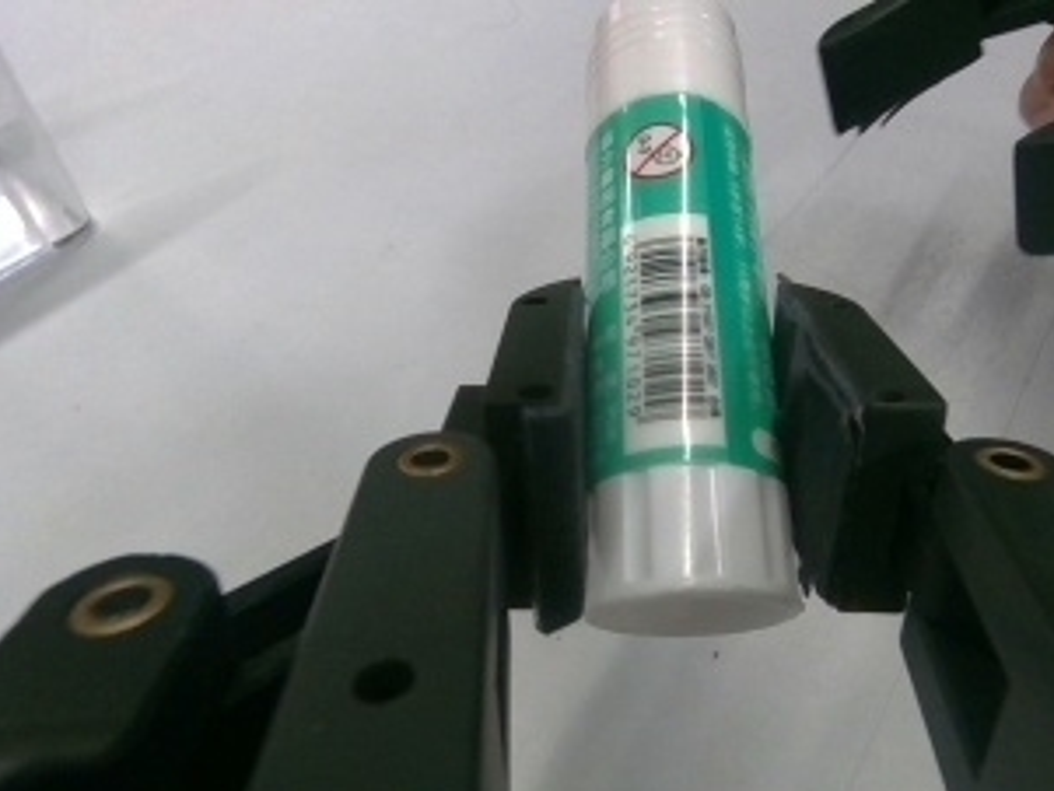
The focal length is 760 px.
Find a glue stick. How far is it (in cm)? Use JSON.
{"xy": [691, 575], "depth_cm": 7.9}
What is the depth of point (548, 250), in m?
0.236
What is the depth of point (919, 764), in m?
0.161
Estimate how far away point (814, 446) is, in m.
0.083
